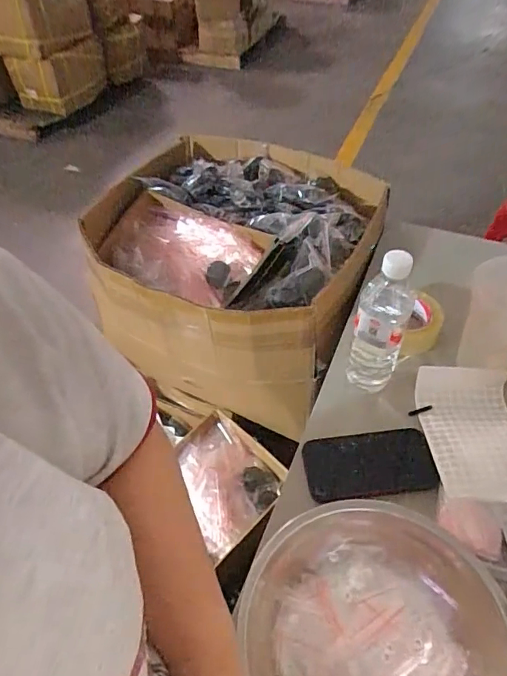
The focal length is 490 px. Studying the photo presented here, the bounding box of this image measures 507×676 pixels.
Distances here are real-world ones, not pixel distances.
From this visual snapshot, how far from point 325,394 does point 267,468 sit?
0.379 m

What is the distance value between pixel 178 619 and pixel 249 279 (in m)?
0.612

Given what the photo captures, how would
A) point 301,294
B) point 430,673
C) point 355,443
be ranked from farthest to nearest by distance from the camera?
point 301,294 → point 355,443 → point 430,673

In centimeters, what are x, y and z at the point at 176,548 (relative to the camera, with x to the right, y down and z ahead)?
(-5.8, 15.6, 36.3)

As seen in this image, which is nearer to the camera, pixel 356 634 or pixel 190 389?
pixel 356 634

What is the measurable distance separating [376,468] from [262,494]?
413 mm

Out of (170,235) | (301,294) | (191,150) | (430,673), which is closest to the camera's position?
(430,673)

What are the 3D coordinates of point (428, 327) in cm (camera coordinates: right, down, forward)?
(26.4, -1.6, 73.4)

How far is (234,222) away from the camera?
926 mm

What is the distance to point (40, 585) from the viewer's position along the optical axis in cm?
21.1

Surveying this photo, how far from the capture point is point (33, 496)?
0.214 meters

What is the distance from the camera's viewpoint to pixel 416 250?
3.109ft

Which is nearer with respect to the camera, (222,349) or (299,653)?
(299,653)

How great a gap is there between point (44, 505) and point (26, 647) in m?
0.055

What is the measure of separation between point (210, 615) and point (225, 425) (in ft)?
2.336

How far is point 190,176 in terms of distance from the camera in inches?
41.92

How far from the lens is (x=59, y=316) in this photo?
25.4 cm

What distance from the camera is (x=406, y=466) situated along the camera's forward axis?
0.618 m

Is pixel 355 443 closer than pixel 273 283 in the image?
Yes

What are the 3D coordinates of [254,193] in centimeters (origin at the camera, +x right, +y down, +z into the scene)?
(0.2, -30.3, 102.5)

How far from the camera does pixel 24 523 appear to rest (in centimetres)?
21.0

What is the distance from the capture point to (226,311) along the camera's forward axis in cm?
74.7

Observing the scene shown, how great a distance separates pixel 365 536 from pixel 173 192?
0.770 meters
